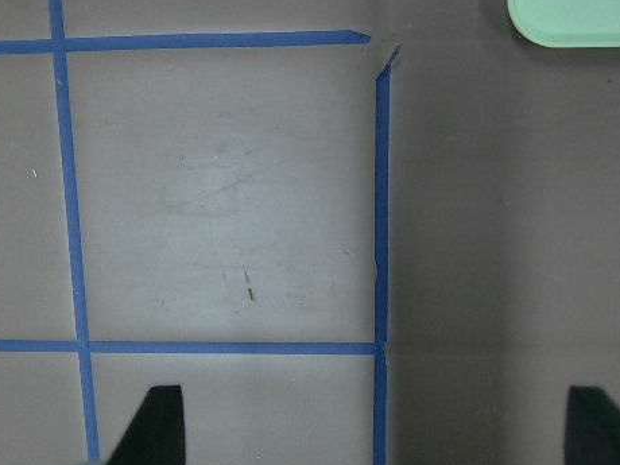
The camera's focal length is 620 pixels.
Measure how far the spot at <26, 42> and the spot at <12, 343> are from each other. (Unit: meters) around 0.240 m
Give me the range from the camera to the spot at <549, 169>. (Unit: meters) around 0.456 m
What's the distance to the spot at <250, 3> from the camera position (meters)? around 0.442 m
